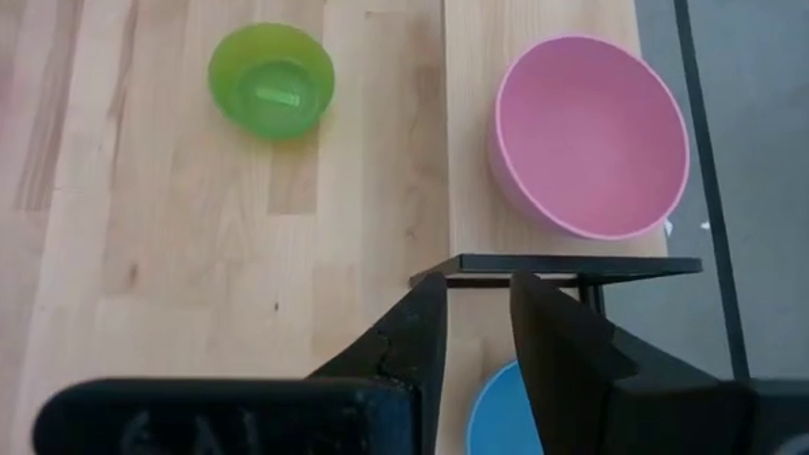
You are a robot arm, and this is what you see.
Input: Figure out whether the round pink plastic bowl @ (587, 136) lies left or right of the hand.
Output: Compared with the jaws, the round pink plastic bowl @ (587, 136) is off to the right.
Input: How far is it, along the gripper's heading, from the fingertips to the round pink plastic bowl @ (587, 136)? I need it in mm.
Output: The remaining forward travel before the fingers are even with the round pink plastic bowl @ (587, 136) is 263 mm.
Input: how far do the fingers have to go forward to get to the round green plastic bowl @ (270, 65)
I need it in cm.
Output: The round green plastic bowl @ (270, 65) lies ahead of the gripper tips, along the gripper axis, by 40.2 cm.
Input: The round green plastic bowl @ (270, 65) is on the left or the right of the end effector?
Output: From the hand's current position, the round green plastic bowl @ (270, 65) is to the left.
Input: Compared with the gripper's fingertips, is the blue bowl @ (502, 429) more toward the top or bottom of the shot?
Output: The blue bowl @ (502, 429) is closer to the bottom edge than the gripper's fingertips.
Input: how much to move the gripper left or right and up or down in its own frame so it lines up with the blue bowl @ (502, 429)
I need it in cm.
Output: To line the gripper up with the blue bowl @ (502, 429) in its own frame, it should move 6.1 cm to the right and 30.0 cm down.
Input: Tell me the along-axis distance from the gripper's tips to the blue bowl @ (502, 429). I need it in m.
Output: The along-axis distance from the fingertips to the blue bowl @ (502, 429) works out to 0.241 m.
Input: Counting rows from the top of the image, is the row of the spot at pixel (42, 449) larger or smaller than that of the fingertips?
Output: The row number is larger for the spot at pixel (42, 449).
